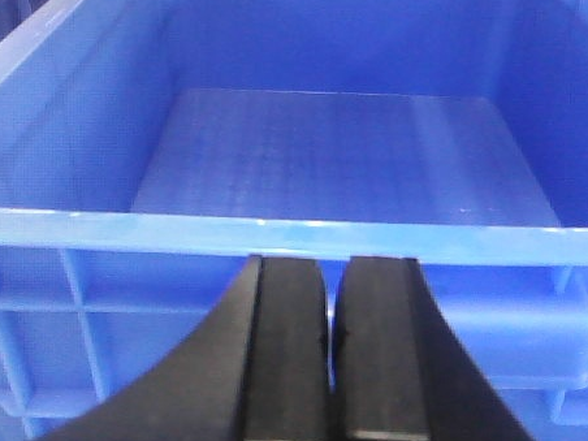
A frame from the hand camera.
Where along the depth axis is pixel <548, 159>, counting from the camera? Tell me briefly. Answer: 0.452 m, roughly.
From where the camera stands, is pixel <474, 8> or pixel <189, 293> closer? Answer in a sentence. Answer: I'd say pixel <189, 293>.
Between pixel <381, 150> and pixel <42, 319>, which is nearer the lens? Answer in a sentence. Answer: Pixel <42, 319> is the nearer one.
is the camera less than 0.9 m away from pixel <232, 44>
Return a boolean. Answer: true
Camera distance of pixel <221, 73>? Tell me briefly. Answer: 0.580 m from the camera.
